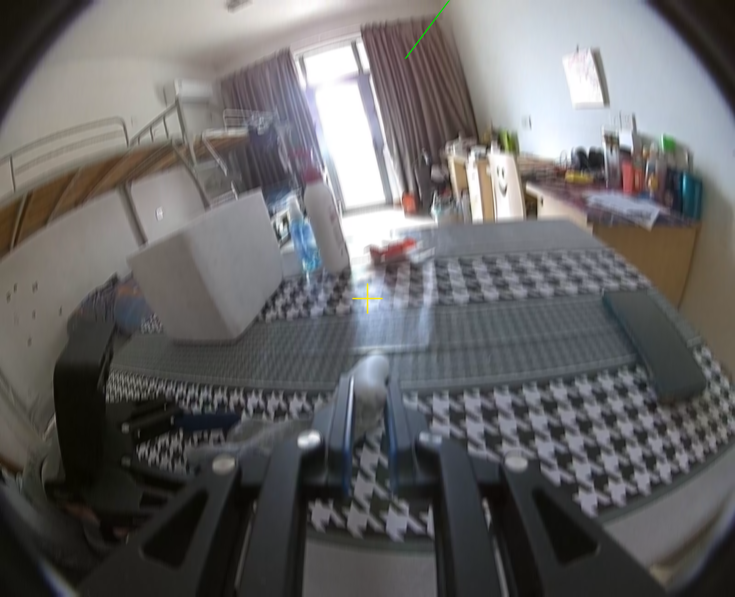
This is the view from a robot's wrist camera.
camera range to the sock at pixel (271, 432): 0.19 m
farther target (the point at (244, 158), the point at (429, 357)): the point at (244, 158)
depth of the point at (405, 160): 3.18 m
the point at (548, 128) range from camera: 1.21 m
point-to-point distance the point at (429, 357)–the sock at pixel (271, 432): 0.15 m
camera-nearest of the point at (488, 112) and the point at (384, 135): the point at (488, 112)
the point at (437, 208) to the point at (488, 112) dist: 1.36 m
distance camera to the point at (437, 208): 2.33 m
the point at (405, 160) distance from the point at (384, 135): 0.46 m
